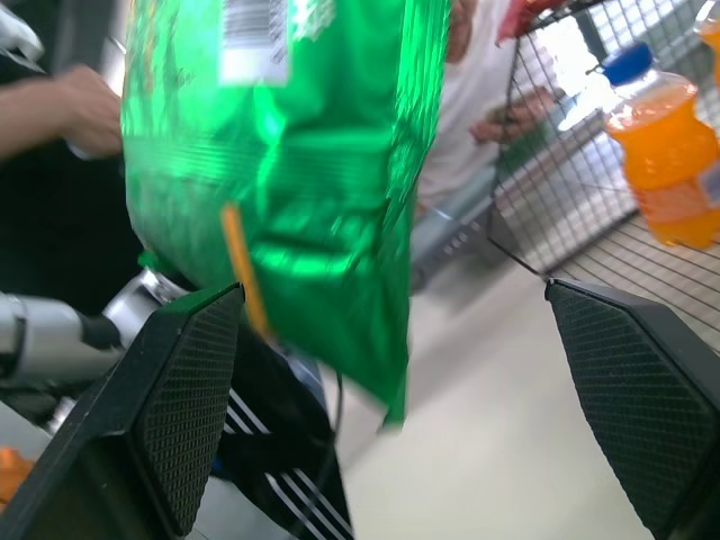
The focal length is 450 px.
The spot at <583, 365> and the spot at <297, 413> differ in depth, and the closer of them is the spot at <583, 365>.
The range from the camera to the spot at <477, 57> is 87.6 centimetres.
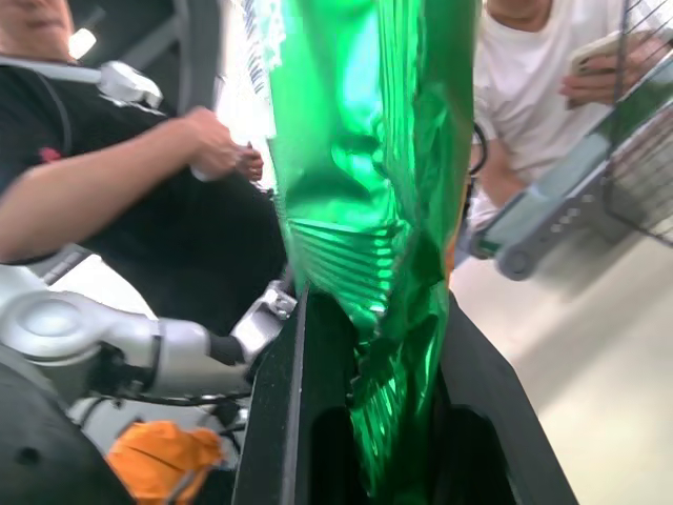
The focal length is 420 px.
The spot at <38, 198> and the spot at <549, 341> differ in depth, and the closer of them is the spot at <549, 341>.
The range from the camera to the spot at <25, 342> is 26.7 centimetres.
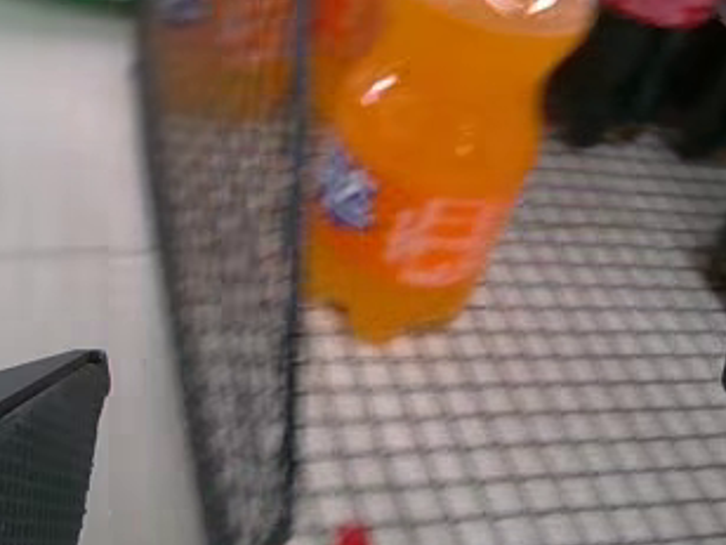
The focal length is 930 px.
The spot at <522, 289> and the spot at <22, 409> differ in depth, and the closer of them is the spot at <22, 409>.
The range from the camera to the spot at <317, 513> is 24.6 centimetres.
